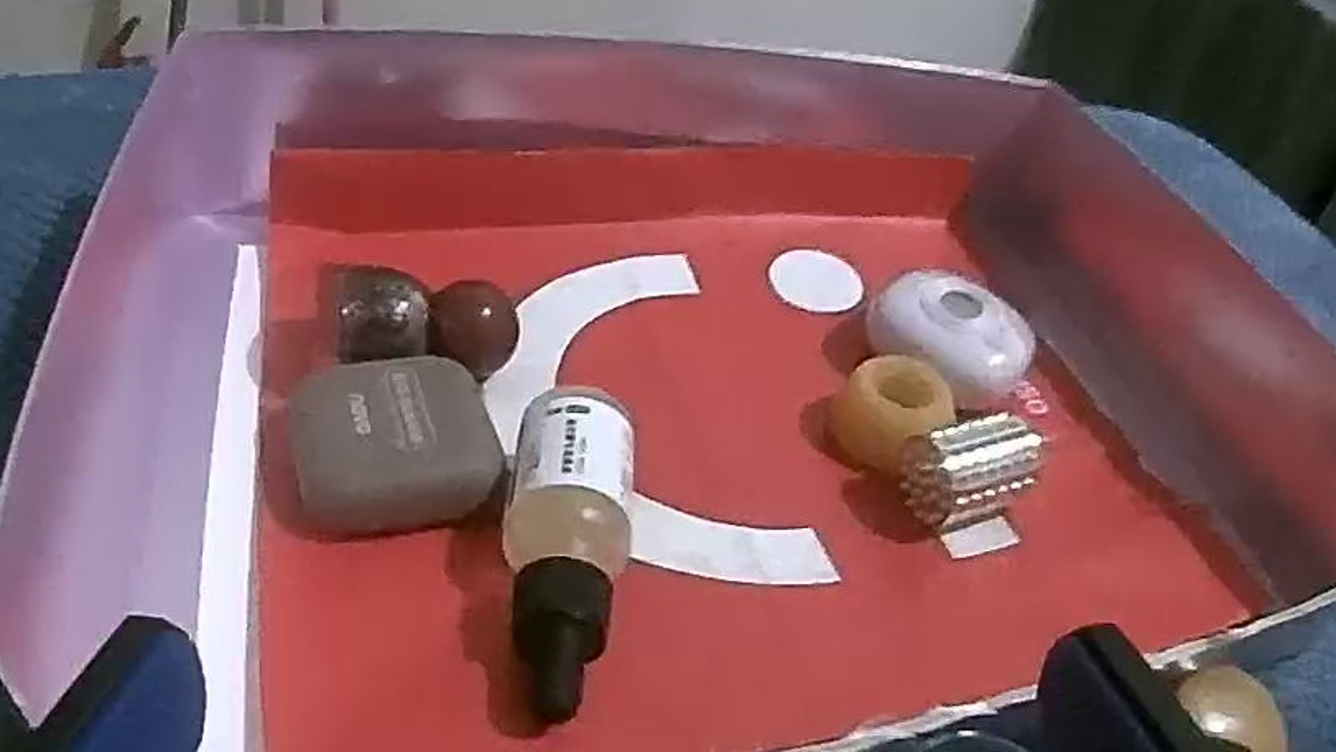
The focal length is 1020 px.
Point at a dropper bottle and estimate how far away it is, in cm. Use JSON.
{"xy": [568, 510], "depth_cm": 21.1}
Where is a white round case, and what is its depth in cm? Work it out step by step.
Location: (955, 329)
Edge pixels: (880, 291), (1025, 379)
Span in pixels = √((1025 − 880)² + (379 − 291)²) = 170 px
True span ≈ 5.2 cm
Depth = focal length × true span ÷ span in pixels = 1020 × 5.2 ÷ 170 = 31.2 cm
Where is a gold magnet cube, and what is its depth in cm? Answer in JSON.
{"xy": [971, 478], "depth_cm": 24.5}
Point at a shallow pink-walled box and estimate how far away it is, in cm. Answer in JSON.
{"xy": [99, 346], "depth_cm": 20.4}
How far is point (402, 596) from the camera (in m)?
0.217
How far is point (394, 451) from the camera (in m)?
0.227
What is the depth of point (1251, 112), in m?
1.067
